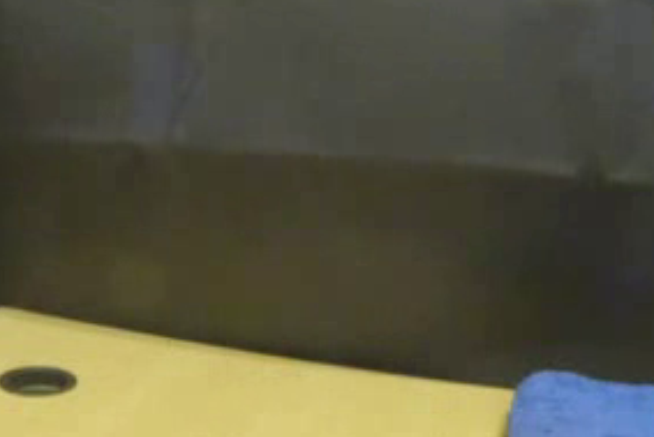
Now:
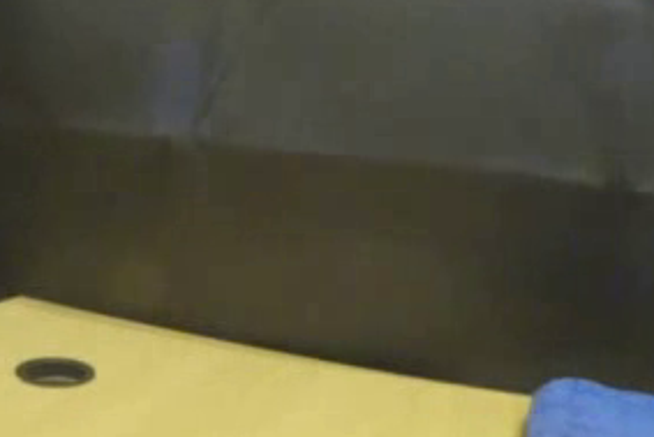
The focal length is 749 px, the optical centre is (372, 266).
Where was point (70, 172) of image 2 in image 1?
[47, 180]
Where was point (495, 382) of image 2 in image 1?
[478, 377]
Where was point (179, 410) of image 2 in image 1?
[162, 414]
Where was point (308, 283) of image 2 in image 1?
[287, 283]
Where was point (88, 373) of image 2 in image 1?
[70, 381]
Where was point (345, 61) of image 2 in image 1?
[315, 61]
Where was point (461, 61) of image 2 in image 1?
[430, 57]
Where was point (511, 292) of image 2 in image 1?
[490, 286]
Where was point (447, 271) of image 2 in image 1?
[425, 267]
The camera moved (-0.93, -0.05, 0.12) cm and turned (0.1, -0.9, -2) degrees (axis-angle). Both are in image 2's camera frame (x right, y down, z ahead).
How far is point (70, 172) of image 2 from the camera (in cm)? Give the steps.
Same point in image 1: (47, 180)
Lens distortion: too large to triangulate
Estimated depth ≈ 70.5 cm
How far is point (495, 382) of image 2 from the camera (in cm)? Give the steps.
Same point in image 1: (478, 377)
Lens distortion: too large to triangulate
Estimated depth ≈ 67.7 cm
